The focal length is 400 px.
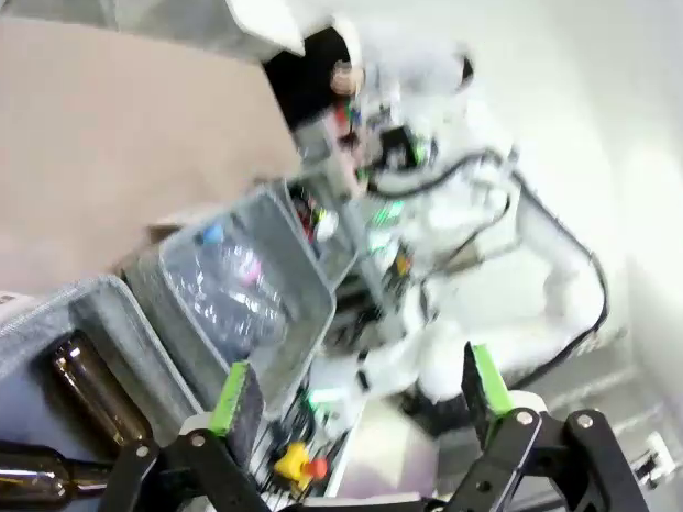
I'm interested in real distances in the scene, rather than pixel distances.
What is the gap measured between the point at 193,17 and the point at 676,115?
99.77 inches

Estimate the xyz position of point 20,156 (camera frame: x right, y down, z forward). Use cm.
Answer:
(-31.7, -9.9, 29.4)

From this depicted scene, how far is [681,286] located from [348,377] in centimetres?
265.8

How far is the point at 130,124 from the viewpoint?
467 mm

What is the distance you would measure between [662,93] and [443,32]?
1.859 m

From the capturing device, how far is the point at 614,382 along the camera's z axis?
3002 millimetres

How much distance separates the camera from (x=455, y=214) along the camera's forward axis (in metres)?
1.958

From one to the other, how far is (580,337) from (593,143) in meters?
2.943

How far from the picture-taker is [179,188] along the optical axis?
538 mm

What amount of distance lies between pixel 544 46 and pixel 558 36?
15.8cm

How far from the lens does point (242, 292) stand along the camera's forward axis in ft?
1.810

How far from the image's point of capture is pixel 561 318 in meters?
0.685

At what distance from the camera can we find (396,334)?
6.823 ft

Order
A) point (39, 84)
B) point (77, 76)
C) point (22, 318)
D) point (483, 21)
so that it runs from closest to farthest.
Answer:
point (22, 318)
point (39, 84)
point (77, 76)
point (483, 21)

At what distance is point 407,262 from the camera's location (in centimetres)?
226.6

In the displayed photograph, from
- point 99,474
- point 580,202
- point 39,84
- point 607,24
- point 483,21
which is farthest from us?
point 580,202

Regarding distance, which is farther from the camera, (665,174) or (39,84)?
(665,174)

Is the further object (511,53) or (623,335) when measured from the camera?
(623,335)

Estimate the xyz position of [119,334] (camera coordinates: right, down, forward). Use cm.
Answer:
(-19.6, 6.9, 31.0)

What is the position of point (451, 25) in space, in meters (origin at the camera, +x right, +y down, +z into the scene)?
(0.907, -1.910, 2.842)

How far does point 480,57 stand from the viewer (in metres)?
2.887

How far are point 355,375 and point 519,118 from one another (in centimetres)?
290.9

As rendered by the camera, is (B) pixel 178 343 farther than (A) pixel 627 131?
No
